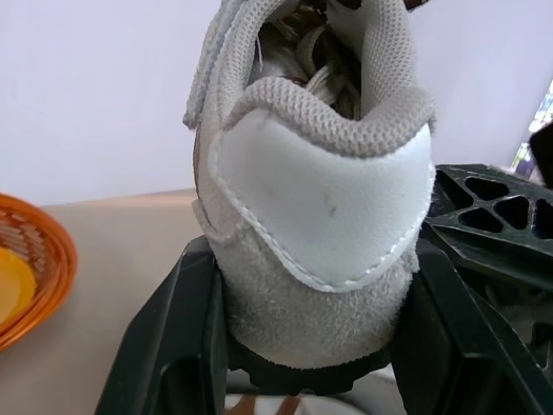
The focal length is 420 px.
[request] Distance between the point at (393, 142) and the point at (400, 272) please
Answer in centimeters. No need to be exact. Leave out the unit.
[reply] 2
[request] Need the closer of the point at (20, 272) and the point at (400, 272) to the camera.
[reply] point at (400, 272)
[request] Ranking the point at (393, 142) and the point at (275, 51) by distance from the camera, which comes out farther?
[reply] point at (275, 51)
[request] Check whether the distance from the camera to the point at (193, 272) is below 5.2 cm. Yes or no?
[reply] no
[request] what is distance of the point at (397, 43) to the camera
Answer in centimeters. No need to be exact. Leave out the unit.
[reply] 8
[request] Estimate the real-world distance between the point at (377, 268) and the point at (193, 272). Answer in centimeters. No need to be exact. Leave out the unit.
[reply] 3
